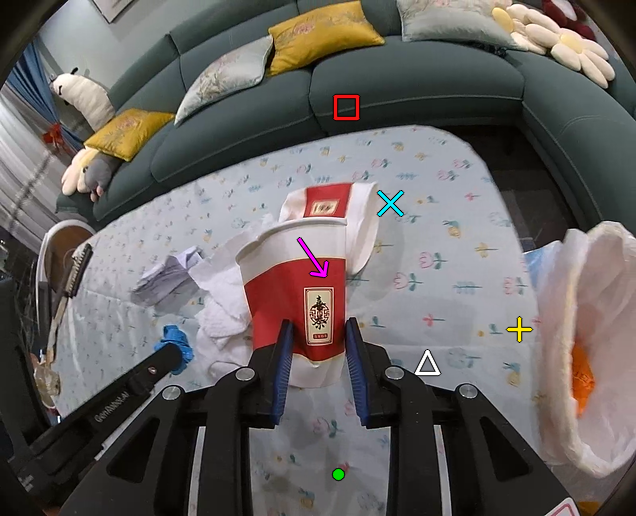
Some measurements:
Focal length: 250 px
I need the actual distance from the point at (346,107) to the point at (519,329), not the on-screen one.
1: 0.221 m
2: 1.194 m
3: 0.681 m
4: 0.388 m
3: 0.681 m
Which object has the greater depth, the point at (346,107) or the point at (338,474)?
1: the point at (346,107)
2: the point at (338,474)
1: the point at (346,107)
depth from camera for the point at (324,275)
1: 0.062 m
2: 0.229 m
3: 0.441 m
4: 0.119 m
4: 0.119 m
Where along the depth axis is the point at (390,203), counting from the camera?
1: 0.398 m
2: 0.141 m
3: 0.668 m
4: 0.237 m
4: 0.237 m
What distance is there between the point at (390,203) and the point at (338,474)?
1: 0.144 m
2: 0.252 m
2: 0.252 m
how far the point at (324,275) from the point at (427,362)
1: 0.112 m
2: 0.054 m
1: 0.112 m
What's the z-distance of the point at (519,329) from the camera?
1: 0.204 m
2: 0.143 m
2: 0.143 m
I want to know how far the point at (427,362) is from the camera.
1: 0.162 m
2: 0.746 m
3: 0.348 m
1: 0.162 m
